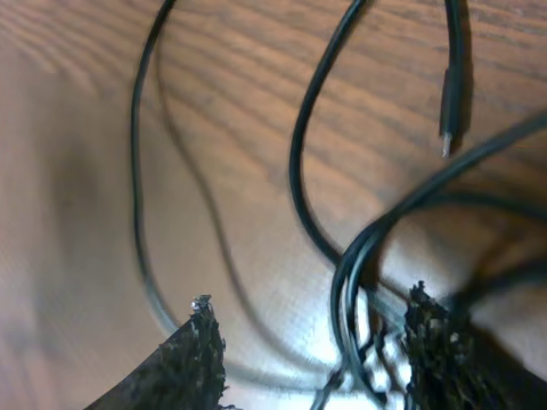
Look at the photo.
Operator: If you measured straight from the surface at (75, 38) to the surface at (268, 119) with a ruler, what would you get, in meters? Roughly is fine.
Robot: It comes to 0.20 m.
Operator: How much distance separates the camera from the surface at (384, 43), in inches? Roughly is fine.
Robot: Roughly 6 in.
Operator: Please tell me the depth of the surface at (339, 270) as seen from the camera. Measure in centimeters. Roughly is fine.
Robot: I'd say 16 cm.
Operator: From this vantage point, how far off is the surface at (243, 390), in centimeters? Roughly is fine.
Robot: I'd estimate 18 cm.
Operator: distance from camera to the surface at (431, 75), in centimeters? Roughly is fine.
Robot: 14 cm.
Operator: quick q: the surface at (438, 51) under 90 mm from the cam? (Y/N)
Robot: N.
